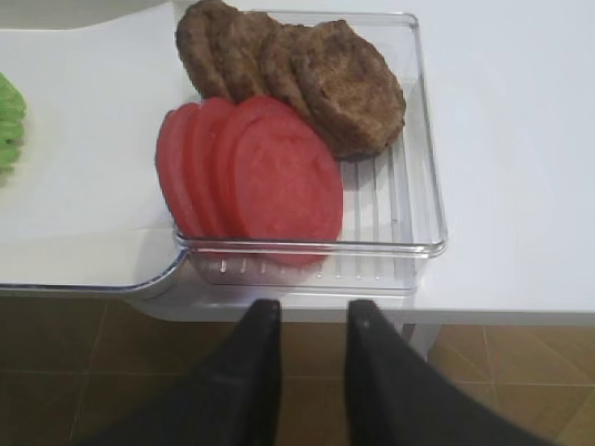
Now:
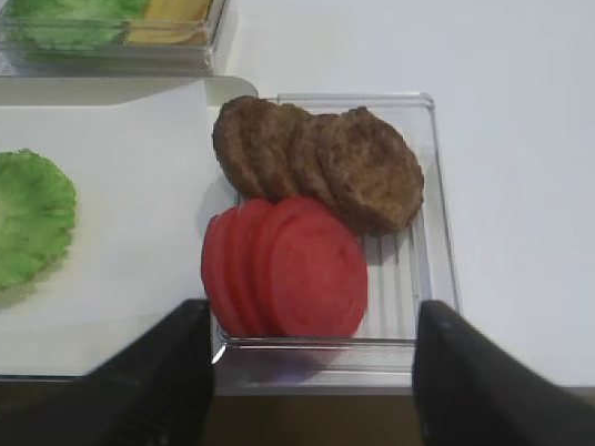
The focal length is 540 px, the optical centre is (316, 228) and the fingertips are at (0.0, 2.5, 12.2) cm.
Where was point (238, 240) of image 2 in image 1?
[198, 137]
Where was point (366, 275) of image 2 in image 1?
[342, 195]
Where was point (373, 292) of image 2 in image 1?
[349, 215]
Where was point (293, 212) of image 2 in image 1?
[262, 113]
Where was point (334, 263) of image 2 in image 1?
[307, 173]
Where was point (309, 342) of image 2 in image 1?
[276, 248]
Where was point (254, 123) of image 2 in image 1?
[223, 27]
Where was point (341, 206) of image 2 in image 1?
[316, 117]
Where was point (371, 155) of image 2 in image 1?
[349, 70]
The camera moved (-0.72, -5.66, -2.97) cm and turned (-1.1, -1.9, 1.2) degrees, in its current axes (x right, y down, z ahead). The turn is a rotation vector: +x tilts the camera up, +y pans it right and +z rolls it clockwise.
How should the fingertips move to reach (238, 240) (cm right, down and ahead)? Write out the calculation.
Match in image 1: (198, 137)
Lens distortion: small
Without the rotation = (198, 137) rotated by (1.1, 1.9, -1.2) degrees = (214, 129)
Shift in y = 129 − 240 = -111 px
Pixels from centre = 129 − 228 = -99 px
Depth = (focal length × move down − pixels from centre × move ahead) / shift = (540 × (-5.66) − (-99) × (-2.97)) / (-111) = (-3056.4 − 294.03) / (-111) = -3350.43 / (-111) = 30.2 cm
Right of the camera = (x − centre x) × depth / focal length = (238 − 316) × 30.2 / 540 = -4.4 cm
Down from the camera = (y − centre y) × depth / focal length = (240 − 228) × 30.2 / 540 = 0.7 cm
From the fingertips = (right, down, depth) − fingertips = (-4.4, 0.7, 30.2) − (0.0, 2.5, 12.2) = (-4.4, -1.8, 18.0) cm
Is that point where the fingertips would close? no
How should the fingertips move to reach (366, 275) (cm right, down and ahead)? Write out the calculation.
Match in image 1: (342, 195)
Lens distortion: small
Without the rotation = (342, 195) rotated by (1.1, 1.9, -1.2) degrees = (359, 184)
Shift in y = 184 − 275 = -91 px
Pixels from centre = 184 − 228 = -44 px
Depth = (focal length × move down − pixels from centre × move ahead) / shift = (540 × (-5.66) − (-44) × (-2.97)) / (-91) = (-3056.4 − 130.68) / (-91) = -3187.08 / (-91) = 35.0 cm
Right of the camera = (x − centre x) × depth / focal length = (366 − 316) × 35.0 / 540 = 3.2 cm
Down from the camera = (y − centre y) × depth / focal length = (275 − 228) × 35.0 / 540 = 3.0 cm
From the fingertips = (right, down, depth) − fingertips = (3.2, 3.0, 35.0) − (0.0, 2.5, 12.2) = (3.2, 0.5, 22.8) cm
Is that point where the fingertips would close? no
